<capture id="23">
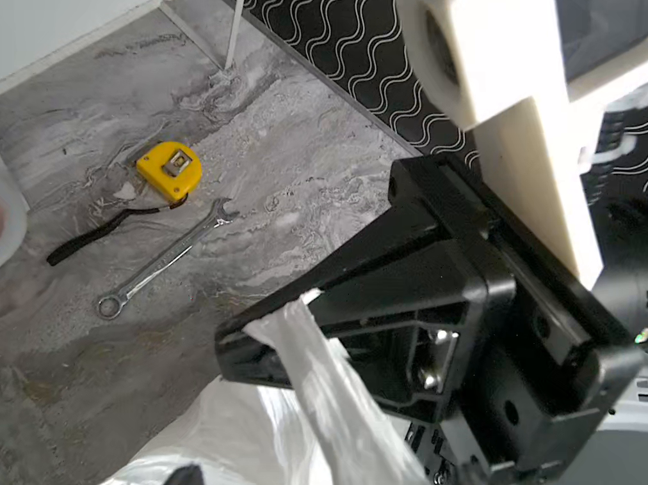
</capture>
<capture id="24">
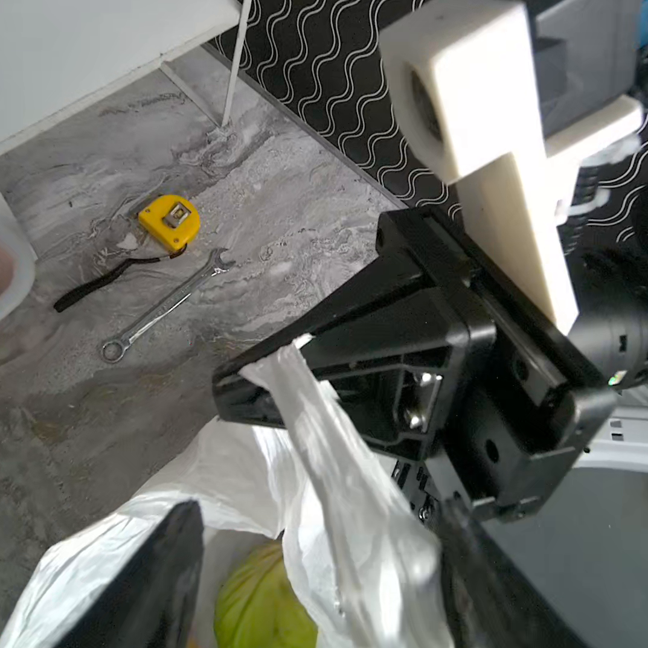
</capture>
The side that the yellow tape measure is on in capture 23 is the left.
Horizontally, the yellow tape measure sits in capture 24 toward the left.
